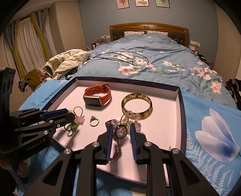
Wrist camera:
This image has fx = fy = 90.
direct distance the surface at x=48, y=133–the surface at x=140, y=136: 108 millimetres
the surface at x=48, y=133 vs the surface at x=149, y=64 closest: the surface at x=48, y=133
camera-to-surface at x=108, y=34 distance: 1901 millimetres
